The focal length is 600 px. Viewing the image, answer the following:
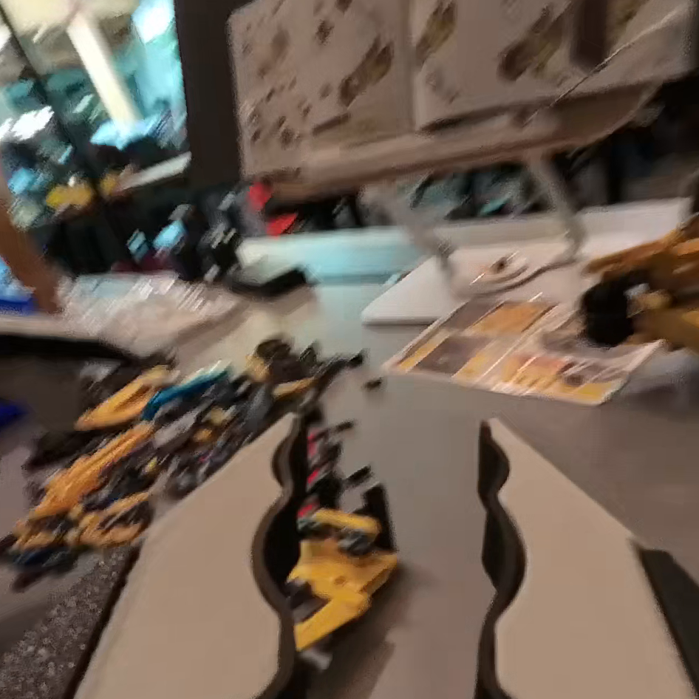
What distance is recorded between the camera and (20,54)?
1774mm

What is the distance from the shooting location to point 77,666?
0.07 meters

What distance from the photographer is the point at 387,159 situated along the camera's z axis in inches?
18.38

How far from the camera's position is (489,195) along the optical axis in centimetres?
359.2

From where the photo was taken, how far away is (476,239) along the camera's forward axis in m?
0.71

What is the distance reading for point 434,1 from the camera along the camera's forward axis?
422mm

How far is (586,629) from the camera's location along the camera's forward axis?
0.230ft

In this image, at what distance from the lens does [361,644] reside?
23.1cm

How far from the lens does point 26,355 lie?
0.32m
